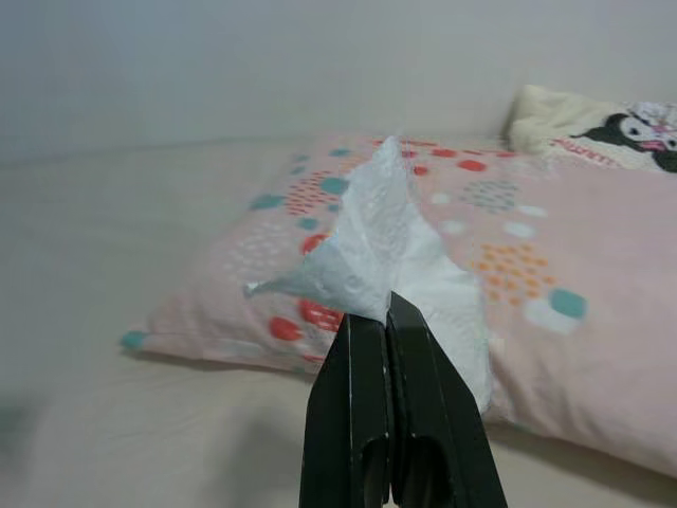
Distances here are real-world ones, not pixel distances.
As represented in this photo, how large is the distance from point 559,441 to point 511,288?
14.3 cm

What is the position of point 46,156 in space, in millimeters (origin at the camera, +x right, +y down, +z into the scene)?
(-597, -190, 855)

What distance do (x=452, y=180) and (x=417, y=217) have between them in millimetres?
279

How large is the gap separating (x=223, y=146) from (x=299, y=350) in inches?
23.12

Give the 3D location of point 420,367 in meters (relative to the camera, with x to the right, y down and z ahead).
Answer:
(0.014, 0.021, 0.076)

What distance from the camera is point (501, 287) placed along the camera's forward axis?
1.026ft

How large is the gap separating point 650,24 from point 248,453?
0.963 m

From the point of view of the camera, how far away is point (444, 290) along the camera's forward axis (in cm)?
15.2

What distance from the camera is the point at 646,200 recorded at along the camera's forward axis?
15.39 inches

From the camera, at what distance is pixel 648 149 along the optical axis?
2.396ft

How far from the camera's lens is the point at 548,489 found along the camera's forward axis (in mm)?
324

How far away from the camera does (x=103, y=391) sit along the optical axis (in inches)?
15.77

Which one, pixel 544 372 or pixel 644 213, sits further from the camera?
pixel 644 213

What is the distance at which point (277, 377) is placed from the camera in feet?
1.305

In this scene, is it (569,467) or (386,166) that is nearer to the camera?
(386,166)

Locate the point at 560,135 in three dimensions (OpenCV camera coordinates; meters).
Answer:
(0.392, -0.204, 0.760)

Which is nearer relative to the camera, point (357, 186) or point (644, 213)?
point (357, 186)

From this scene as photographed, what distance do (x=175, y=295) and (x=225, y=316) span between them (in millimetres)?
63

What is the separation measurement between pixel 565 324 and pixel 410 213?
0.679 ft

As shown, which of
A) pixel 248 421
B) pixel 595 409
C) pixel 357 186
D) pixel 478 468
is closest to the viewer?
pixel 478 468

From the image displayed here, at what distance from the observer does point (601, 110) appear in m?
0.809

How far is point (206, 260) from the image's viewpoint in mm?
394

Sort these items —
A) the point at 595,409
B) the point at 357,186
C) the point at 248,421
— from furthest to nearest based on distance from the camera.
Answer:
the point at 248,421 > the point at 595,409 > the point at 357,186
